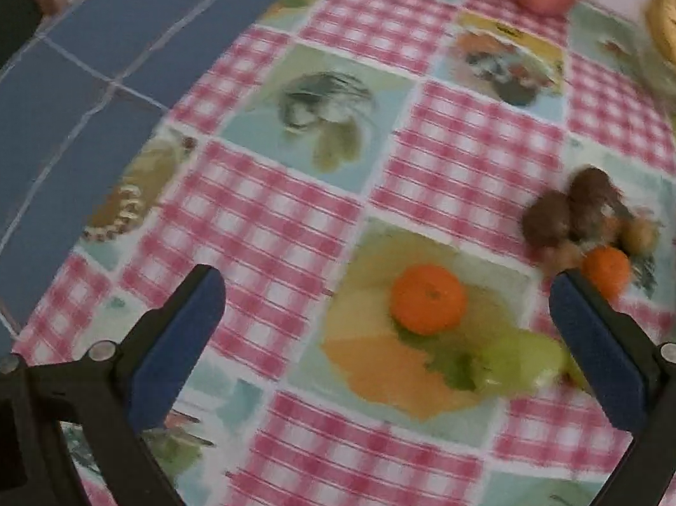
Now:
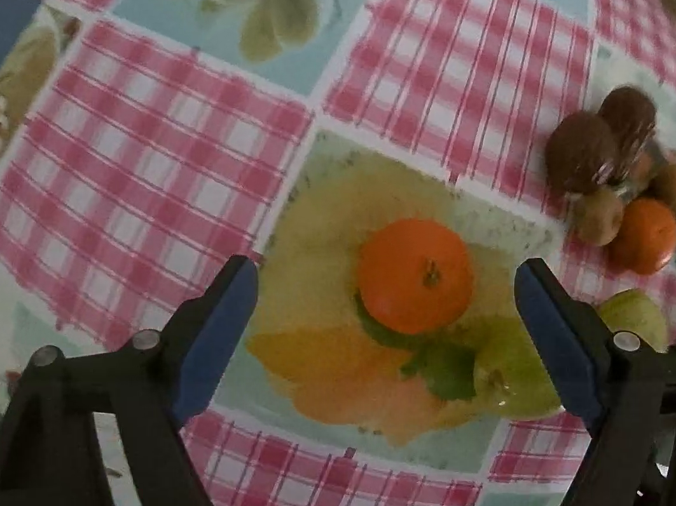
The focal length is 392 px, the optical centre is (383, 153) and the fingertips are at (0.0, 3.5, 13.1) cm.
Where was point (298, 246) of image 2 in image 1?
[354, 285]
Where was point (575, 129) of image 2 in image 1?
[543, 204]
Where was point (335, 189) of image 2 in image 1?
[377, 251]
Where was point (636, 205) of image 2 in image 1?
[595, 251]
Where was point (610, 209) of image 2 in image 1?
[568, 256]
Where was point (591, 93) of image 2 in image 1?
[561, 176]
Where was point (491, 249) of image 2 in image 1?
[484, 288]
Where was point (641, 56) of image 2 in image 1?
[608, 140]
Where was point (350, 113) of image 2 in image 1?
[385, 204]
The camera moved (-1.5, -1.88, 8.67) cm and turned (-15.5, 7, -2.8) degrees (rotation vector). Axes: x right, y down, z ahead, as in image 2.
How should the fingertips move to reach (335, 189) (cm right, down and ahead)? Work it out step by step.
Same point in image 1: (377, 251)
Lens distortion: small
Corrected for the turn = (377, 251) rotated by (15.5, -7, 2.8) degrees = (327, 142)
Parallax in y = 142 - 189 = -47 px
Pixels from centre = 142 - 153 = -11 px
Depth = (focal length * move down - pixels from centre * move ahead) / parallax = (392 * (-1.88) - (-11) * 8.67) / (-47) = (-736.96 - (-95.37)) / (-47) = -641.59 / (-47) = 13.7 cm
Right of the camera = (x - centre x) * depth / focal length = (335 - 383) * 13.7 / 392 = -1.7 cm
Down from the camera = (y - centre y) * depth / focal length = (189 - 153) * 13.7 / 392 = 1.3 cm
From the fingertips = (right, down, depth) - fingertips = (-1.7, 1.3, 13.7) - (0.0, 3.5, 13.1) = (-1.7, -2.2, 0.6) cm
Would the fingertips close on that exact spot? no
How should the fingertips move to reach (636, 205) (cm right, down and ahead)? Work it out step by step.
Same point in image 1: (595, 251)
Lens distortion: too large to triangulate
Depth ≈ 15.3 cm
Right of the camera ≈ 11.7 cm
Down from the camera ≈ 2.4 cm
From the fingertips = (right, down, depth) - fingertips = (11.7, 2.4, 15.3) - (0.0, 3.5, 13.1) = (11.7, -1.1, 2.2) cm
Would the fingertips close on that exact spot? no
